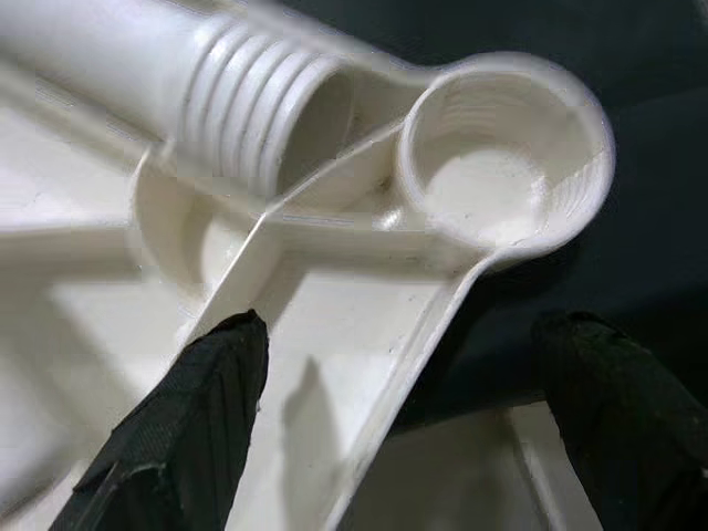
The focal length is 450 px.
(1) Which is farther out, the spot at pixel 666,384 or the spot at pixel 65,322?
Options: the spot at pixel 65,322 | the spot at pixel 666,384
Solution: the spot at pixel 65,322
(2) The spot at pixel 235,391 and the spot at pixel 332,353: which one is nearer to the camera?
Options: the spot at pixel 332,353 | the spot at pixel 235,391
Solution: the spot at pixel 235,391
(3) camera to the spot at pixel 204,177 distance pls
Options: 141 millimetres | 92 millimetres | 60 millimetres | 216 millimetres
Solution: 141 millimetres
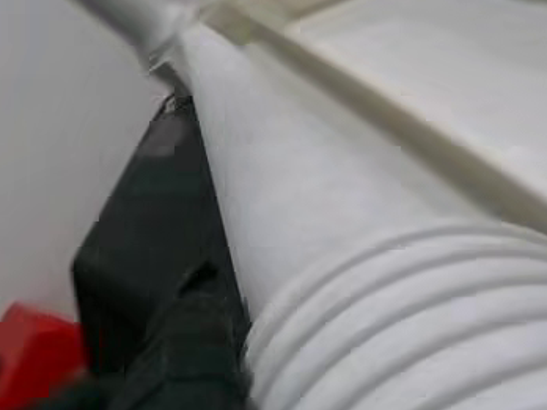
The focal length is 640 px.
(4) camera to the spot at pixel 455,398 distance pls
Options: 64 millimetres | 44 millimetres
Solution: 64 millimetres
